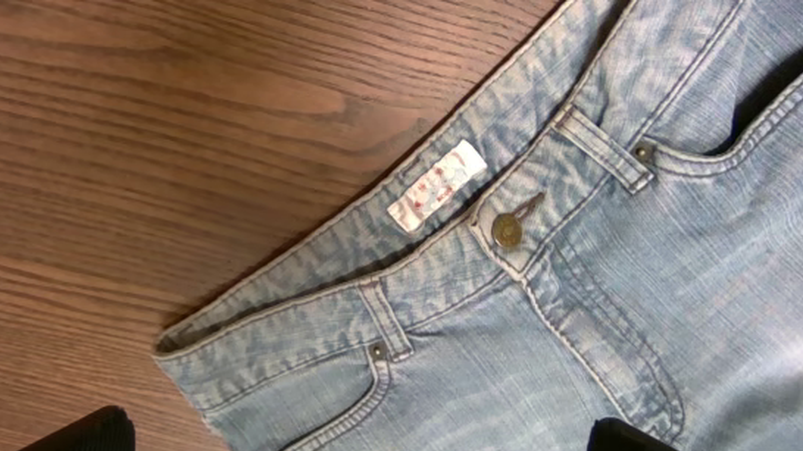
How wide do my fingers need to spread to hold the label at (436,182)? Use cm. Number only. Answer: 1.8
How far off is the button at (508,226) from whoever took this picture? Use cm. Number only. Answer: 25.1
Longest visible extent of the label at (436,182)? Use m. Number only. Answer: 0.053
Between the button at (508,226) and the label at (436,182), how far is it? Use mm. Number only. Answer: 46
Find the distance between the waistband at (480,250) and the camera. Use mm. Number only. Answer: 255
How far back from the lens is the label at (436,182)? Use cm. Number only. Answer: 24.1
